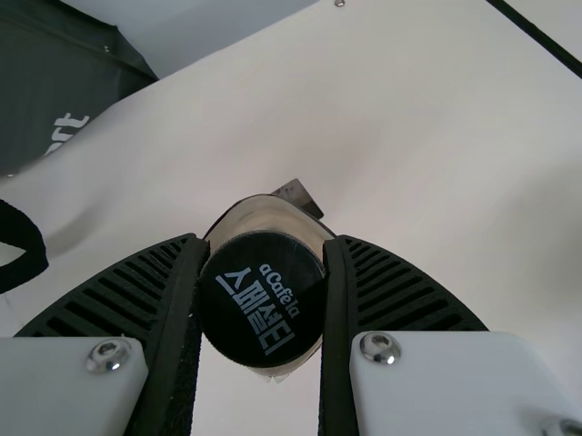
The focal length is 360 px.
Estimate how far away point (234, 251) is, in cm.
10.1
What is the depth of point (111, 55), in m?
0.365
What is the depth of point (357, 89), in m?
0.411
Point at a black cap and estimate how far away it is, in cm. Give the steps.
Position in the image: (261, 283)
Edge pixels: (262, 231), (262, 367)
Apparent size = 367 - 231 = 136 px
Physical size ≈ 3.9 cm
Depth = focal length × physical size / apparent size = 360 × 3.9 / 136 = 10.3 cm
